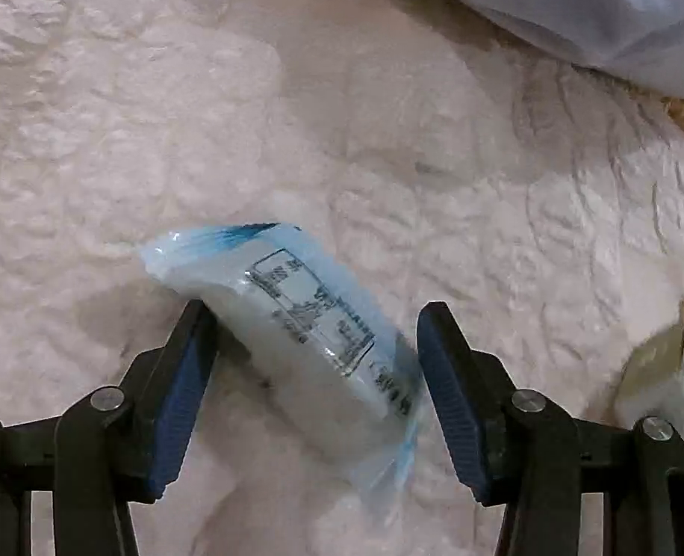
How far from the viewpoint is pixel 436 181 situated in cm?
16.2

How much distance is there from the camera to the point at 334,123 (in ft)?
0.509

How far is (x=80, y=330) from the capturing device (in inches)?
4.23

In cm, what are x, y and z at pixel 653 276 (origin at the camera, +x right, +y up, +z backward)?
(14.7, -0.6, -18.2)

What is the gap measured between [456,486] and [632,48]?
0.176 meters

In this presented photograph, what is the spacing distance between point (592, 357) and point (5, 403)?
0.194 metres

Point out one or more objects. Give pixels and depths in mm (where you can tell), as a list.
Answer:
- clear plastic packet [301,343]
- pink blanket [174,134]: 133 mm

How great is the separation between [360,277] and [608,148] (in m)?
0.151

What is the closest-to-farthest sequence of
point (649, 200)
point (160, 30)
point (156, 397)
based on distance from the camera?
point (156, 397) → point (160, 30) → point (649, 200)

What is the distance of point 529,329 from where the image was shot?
15.5cm

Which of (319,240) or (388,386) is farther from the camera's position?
(319,240)

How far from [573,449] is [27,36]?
18.7 centimetres

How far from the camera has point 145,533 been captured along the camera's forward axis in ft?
0.319

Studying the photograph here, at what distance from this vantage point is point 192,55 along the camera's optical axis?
141 mm

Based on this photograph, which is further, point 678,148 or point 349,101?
point 678,148

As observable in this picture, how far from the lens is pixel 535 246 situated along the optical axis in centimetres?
16.8

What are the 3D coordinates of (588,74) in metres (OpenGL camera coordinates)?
(0.137, 0.104, -0.207)

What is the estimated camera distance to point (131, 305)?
0.115 metres
